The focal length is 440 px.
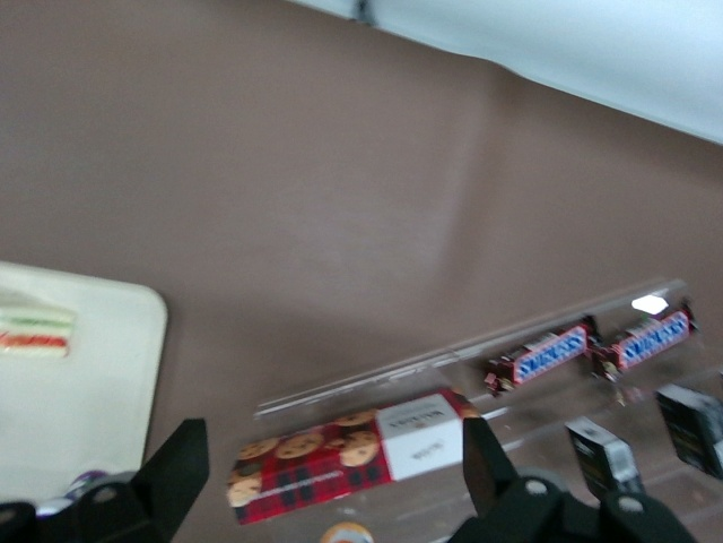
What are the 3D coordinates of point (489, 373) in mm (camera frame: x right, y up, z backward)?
(135, -112, -477)

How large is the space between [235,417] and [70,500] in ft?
0.594

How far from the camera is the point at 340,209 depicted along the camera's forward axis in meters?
0.501

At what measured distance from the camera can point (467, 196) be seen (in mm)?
512

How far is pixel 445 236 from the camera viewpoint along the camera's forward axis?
510mm

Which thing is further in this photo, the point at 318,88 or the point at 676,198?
the point at 676,198

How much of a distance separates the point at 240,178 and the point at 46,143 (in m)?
0.214

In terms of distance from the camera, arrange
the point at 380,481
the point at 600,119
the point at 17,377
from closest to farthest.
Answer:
the point at 380,481 < the point at 17,377 < the point at 600,119

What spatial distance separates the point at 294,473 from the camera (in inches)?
15.17

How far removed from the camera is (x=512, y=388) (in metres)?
0.471

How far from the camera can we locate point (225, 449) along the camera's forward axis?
488 mm

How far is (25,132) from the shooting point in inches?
18.70

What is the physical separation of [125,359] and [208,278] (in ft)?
0.411

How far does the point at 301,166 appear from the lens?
0.498m

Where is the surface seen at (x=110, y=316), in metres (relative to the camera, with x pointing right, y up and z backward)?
(-0.283, -0.049, -0.477)

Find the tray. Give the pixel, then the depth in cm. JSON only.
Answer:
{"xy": [109, 385], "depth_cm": 47.6}

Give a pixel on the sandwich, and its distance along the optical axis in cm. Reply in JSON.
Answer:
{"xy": [35, 327], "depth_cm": 47.1}

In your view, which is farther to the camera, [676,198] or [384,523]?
[676,198]

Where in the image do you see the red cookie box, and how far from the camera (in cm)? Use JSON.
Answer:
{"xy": [349, 463], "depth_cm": 39.0}

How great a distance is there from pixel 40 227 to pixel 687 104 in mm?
771
